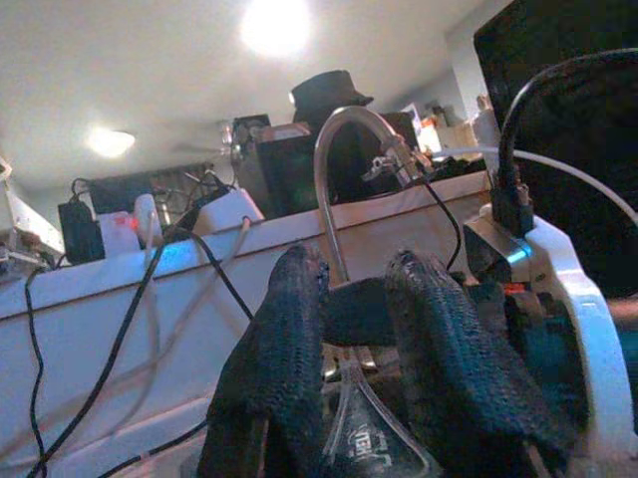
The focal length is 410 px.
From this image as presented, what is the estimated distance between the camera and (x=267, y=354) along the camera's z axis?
63mm

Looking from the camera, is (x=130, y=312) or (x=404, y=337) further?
(x=130, y=312)

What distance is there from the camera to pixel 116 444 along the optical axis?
45.9 centimetres

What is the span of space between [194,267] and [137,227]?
0.282ft

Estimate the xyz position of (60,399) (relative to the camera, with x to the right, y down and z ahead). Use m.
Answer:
(-0.284, 0.173, 0.435)

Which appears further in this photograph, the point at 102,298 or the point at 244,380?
the point at 102,298

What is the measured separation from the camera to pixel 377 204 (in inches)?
25.32

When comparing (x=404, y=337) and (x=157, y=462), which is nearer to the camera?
(x=404, y=337)

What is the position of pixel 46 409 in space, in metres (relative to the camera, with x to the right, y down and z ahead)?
(-0.295, 0.181, 0.429)

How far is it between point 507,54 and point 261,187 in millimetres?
428

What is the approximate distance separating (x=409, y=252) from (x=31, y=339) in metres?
0.49

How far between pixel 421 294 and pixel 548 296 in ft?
0.30

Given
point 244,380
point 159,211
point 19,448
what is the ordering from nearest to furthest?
point 244,380
point 19,448
point 159,211

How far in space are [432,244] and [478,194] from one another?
5.97 inches

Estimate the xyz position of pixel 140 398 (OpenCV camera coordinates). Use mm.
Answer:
(-220, 192, 485)

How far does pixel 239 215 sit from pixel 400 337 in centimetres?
45.1

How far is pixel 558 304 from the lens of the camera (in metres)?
0.14

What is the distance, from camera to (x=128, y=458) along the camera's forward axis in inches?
17.92

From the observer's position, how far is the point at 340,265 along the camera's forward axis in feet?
1.84

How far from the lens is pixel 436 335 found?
2.66 inches

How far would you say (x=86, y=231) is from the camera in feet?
1.61

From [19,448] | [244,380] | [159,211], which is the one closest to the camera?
[244,380]

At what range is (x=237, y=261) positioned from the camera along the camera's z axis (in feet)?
1.80
